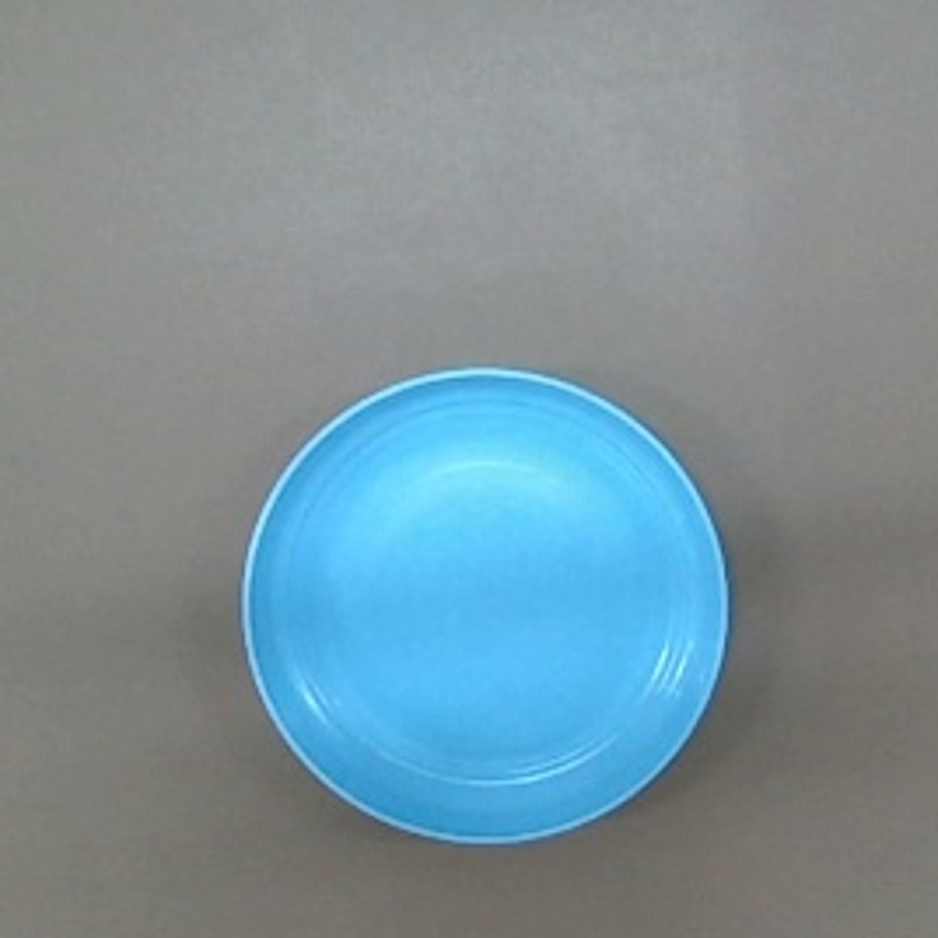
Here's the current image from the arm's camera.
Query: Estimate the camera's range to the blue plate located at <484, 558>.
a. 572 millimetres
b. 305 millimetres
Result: a. 572 millimetres
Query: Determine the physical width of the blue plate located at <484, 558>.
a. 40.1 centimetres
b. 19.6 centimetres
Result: b. 19.6 centimetres
